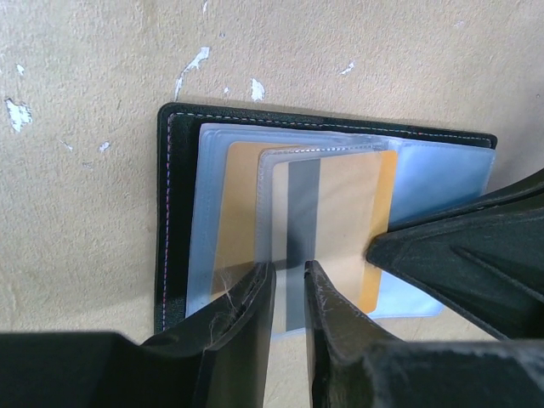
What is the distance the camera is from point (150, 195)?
5.21 inches

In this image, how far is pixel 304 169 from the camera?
5.56 inches

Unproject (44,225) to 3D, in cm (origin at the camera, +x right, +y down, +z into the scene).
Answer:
(-7.3, 0.7, 12.5)

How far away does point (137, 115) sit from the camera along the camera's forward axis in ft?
0.396

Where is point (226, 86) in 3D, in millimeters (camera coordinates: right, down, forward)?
(-15, -40, 126)

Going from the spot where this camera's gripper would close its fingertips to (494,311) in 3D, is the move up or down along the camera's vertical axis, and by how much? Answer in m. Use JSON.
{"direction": "down", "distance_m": 0.019}

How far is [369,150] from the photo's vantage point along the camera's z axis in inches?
5.82

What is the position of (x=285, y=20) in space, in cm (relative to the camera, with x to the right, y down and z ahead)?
(0.5, -6.2, 12.3)

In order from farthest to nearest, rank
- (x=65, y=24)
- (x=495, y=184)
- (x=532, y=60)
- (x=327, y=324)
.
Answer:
(x=495, y=184), (x=532, y=60), (x=65, y=24), (x=327, y=324)

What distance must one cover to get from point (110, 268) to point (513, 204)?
15.6 centimetres

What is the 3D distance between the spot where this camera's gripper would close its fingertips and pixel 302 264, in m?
0.011

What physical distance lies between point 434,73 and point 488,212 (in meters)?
0.063

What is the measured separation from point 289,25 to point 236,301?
9.2 centimetres

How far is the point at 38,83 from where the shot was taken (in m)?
0.109

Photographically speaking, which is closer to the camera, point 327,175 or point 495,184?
point 327,175

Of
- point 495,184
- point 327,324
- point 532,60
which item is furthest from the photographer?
point 495,184

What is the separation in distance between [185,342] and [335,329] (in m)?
0.031

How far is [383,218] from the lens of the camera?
0.162 meters

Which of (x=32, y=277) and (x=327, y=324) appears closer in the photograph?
(x=327, y=324)

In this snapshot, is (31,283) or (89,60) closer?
(89,60)

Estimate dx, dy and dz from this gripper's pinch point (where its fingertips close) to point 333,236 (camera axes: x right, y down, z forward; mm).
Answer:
(20, -12, 9)

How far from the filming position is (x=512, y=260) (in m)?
0.138

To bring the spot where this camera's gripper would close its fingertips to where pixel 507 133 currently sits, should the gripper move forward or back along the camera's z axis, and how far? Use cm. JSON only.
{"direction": "forward", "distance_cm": 3.3}

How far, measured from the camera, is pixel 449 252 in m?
0.147

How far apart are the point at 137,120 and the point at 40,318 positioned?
80 mm

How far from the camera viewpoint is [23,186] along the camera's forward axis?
0.118 metres

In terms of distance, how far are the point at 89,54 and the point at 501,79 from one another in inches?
6.80
